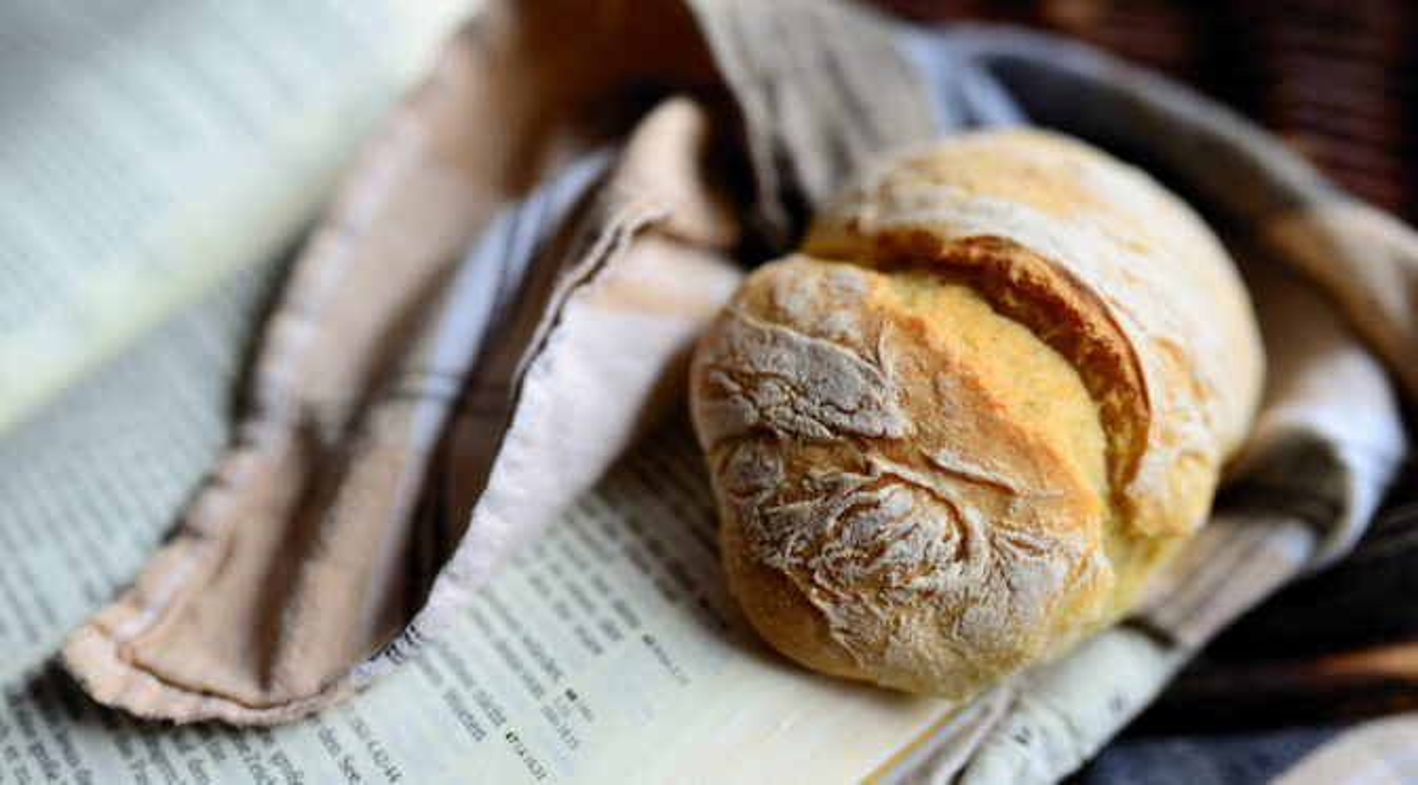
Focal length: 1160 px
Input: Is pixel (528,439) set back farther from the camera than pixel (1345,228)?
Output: Nope
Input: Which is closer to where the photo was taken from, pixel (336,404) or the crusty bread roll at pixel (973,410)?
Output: crusty bread roll at pixel (973,410)
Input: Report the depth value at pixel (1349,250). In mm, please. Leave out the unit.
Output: 246
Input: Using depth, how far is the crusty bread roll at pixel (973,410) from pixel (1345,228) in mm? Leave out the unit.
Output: 122
